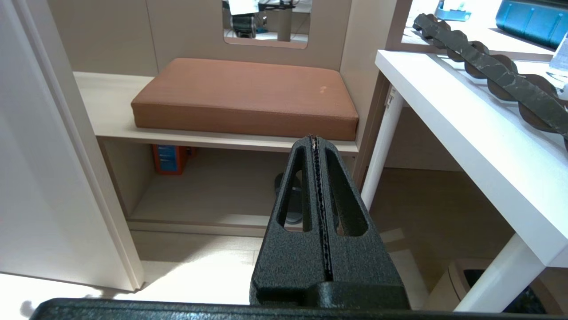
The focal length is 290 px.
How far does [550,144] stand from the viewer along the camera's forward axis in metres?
0.344

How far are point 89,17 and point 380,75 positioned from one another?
1.094 m

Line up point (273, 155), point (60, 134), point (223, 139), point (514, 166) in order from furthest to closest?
point (273, 155)
point (223, 139)
point (60, 134)
point (514, 166)

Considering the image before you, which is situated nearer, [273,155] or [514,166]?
[514,166]

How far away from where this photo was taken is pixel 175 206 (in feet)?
3.566

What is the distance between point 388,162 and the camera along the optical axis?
1.470 meters

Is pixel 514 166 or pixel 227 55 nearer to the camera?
pixel 514 166

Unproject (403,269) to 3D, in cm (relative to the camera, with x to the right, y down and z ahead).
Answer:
(42.1, 37.7, 101.1)

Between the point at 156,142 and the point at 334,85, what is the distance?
0.629 metres

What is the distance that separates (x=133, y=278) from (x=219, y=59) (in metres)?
0.843

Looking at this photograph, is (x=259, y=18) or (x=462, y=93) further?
(x=259, y=18)

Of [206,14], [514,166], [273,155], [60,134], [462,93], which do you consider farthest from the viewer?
[273,155]

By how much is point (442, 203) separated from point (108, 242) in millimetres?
1309

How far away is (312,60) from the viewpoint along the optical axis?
3.827 ft

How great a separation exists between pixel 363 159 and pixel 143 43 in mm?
962

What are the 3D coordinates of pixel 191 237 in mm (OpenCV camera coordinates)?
(-346, 271, 1041)

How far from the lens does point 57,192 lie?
649 millimetres

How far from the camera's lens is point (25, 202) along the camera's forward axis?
680mm

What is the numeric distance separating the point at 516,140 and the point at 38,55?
73.6 centimetres

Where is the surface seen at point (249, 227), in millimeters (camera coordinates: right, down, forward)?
(-133, 236, 1052)

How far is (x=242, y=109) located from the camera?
826mm

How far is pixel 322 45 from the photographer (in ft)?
3.705

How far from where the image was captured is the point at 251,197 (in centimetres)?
115.0
